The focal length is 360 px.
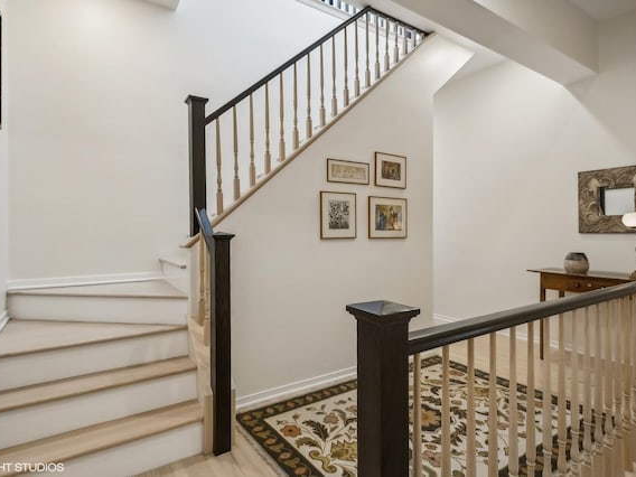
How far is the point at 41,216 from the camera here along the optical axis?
3.12 m

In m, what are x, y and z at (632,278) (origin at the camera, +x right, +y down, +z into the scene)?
(2.49, 0.32, 2.78)

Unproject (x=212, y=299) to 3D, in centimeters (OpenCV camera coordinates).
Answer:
(-61, 35, 211)

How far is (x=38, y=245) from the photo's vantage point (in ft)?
10.2

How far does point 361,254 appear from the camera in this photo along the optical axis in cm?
330

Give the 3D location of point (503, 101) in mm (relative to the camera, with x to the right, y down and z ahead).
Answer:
(2183, -1613, 4172)

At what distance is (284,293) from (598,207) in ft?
10.2

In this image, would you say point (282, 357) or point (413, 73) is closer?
point (282, 357)

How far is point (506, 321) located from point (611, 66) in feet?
11.8

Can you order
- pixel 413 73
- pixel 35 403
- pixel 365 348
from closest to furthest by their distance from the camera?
pixel 365 348 < pixel 35 403 < pixel 413 73

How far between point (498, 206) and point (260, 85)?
3.09m

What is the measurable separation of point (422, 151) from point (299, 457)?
295cm

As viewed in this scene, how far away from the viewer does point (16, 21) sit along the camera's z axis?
3010 mm

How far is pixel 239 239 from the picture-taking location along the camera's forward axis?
2.66 metres

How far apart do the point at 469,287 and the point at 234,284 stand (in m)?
3.18

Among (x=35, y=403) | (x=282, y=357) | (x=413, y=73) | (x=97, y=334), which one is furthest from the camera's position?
(x=413, y=73)

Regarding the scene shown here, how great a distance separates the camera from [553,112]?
3.74m

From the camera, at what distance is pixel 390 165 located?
343 centimetres

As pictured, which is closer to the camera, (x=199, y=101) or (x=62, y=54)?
(x=199, y=101)

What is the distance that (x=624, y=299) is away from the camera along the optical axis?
6.02 ft

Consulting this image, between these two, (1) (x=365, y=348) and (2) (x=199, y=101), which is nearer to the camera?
(1) (x=365, y=348)

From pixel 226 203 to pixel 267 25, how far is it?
2.01m

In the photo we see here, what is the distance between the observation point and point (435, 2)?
95.7 inches
